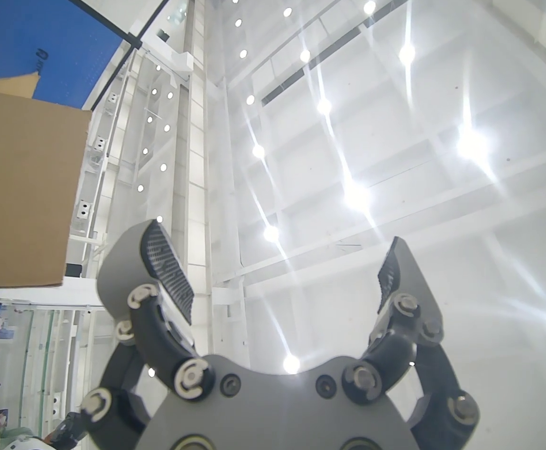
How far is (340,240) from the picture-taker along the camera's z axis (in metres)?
6.336

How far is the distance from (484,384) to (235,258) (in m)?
7.241

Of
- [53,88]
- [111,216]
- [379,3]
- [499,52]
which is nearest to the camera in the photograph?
[53,88]

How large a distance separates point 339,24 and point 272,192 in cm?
591.1

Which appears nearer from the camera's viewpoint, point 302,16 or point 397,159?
point 397,159

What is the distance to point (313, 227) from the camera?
6833 mm

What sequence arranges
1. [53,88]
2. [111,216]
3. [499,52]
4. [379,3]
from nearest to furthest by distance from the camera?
1. [53,88]
2. [499,52]
3. [379,3]
4. [111,216]

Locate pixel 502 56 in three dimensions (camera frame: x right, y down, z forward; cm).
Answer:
(534.1, -394.3, 452.5)

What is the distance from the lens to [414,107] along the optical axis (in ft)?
18.639

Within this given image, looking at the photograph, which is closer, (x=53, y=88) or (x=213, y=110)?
(x=53, y=88)

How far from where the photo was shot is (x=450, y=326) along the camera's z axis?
474.7cm

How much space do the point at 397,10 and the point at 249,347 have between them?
36.970 feet

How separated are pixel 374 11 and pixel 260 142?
5347mm

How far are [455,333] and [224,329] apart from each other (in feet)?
21.733

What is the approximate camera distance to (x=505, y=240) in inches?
173.99

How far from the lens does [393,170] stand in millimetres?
5839

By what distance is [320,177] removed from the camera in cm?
690.4

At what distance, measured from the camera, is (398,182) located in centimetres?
574.9

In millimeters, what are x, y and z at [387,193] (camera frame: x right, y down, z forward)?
(3005, -831, 5852)

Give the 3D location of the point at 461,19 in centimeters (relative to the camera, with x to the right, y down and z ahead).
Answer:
(481.5, -530.3, 506.5)

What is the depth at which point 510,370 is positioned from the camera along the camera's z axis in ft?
13.117

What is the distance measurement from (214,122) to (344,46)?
5.558 m

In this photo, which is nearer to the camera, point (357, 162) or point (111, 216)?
point (357, 162)
